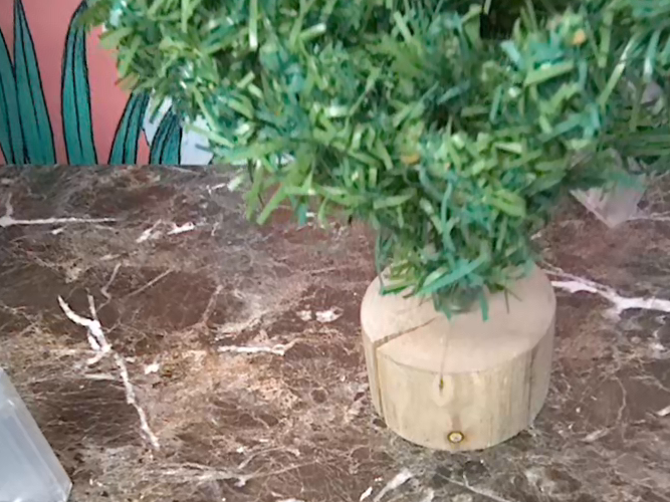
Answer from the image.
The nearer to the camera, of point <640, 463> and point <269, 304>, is point <640, 463>.
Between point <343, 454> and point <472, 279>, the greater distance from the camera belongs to point <343, 454>.
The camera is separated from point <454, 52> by 16.6 centimetres.
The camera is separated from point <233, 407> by 36.3 centimetres.
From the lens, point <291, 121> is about 17.1 centimetres away.
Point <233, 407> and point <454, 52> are 24.6 centimetres apart.
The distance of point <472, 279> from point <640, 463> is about 17.8 centimetres.
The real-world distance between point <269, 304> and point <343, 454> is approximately 13.0 centimetres.
